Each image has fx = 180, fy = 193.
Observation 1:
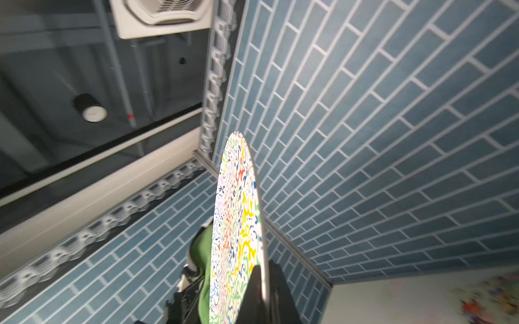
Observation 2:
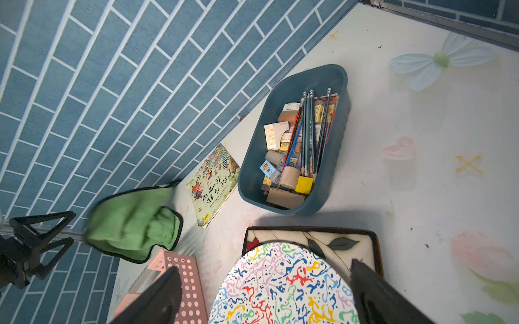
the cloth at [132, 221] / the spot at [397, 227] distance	65 cm
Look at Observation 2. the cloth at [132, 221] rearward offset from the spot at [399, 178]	30 cm
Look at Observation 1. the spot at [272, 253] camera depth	88 cm
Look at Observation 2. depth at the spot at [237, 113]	58 cm
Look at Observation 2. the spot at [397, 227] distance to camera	23 cm
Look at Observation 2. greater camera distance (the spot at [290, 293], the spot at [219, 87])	the spot at [219, 87]
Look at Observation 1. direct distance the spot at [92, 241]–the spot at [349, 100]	92 cm
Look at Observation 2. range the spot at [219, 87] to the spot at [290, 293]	48 cm
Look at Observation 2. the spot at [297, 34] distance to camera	45 cm
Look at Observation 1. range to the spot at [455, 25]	30 cm
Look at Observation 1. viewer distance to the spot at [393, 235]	56 cm
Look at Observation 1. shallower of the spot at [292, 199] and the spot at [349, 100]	the spot at [349, 100]
